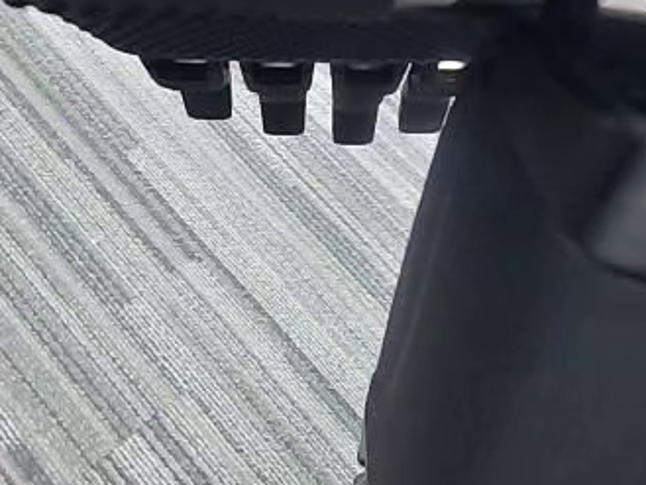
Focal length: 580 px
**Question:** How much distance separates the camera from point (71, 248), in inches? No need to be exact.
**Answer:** 21 inches.

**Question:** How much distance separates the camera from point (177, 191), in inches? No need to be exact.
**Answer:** 23 inches.

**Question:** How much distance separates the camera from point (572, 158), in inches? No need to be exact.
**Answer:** 2 inches.

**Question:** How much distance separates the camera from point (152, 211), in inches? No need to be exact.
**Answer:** 23 inches.

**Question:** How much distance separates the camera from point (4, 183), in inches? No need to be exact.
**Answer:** 21 inches.

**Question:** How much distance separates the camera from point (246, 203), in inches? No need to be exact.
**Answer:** 24 inches.

